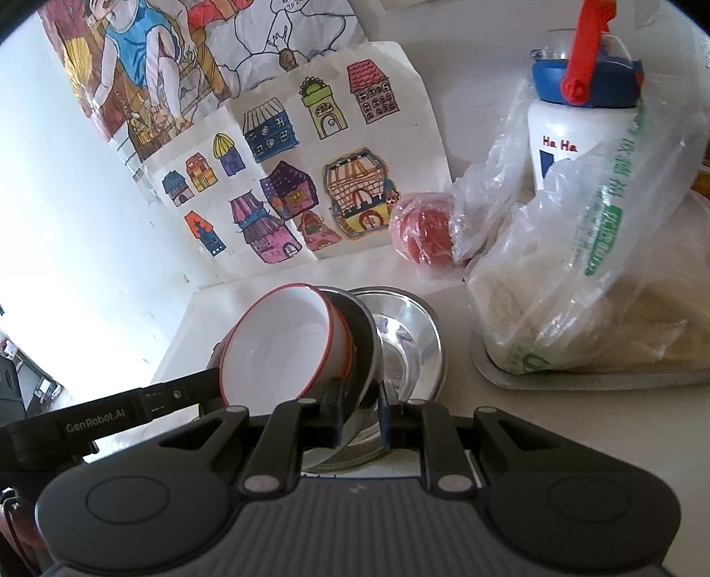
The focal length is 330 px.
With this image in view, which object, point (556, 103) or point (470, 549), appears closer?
point (470, 549)

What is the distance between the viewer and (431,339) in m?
0.23

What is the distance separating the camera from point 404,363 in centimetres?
25.2

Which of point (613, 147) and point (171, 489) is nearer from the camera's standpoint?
point (171, 489)

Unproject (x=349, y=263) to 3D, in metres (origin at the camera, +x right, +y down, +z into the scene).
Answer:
(-0.012, -0.054, 0.396)

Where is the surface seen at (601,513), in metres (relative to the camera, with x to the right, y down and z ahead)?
(0.043, 0.037, 0.037)

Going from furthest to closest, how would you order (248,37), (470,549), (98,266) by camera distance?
(98,266) → (248,37) → (470,549)

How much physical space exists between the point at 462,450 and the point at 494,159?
25.6 centimetres

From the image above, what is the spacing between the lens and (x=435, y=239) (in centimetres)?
27.8

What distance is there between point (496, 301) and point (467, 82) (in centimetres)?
20.9

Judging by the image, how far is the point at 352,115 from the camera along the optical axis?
28.6 centimetres

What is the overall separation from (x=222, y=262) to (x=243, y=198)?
5.48 inches

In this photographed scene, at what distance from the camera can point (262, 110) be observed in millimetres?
291

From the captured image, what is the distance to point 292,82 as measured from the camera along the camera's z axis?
26.4 cm

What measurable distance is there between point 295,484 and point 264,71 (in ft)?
1.15

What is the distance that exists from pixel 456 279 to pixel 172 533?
0.977 feet

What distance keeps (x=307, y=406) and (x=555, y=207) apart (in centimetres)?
17.2

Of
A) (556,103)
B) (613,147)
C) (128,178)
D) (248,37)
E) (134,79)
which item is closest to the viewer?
(613,147)

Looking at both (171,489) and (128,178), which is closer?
(171,489)

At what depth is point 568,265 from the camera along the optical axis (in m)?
0.15

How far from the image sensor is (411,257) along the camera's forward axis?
29.9 centimetres

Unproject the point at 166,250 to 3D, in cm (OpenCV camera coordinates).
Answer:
(-33.2, -9.8, 48.8)

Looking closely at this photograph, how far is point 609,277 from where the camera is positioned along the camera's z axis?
12.6 cm
